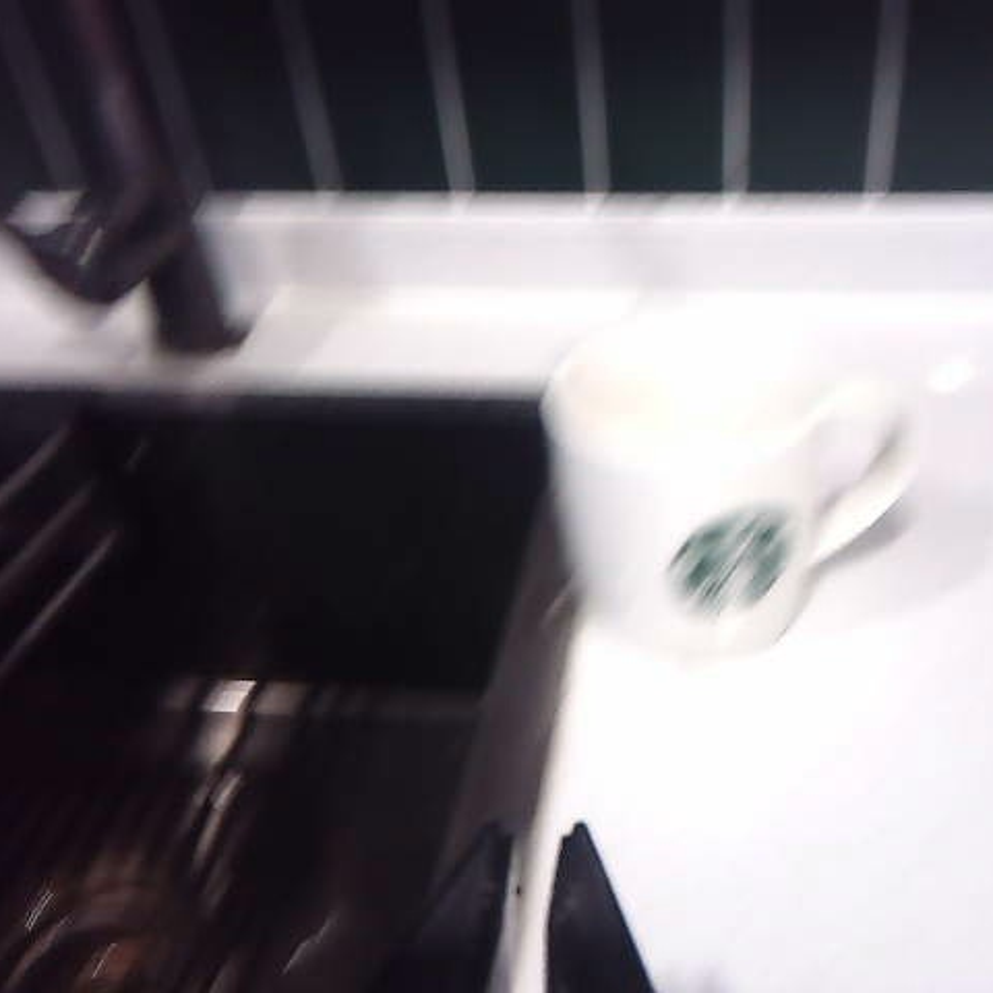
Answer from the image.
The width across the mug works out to 12.4 centimeters.
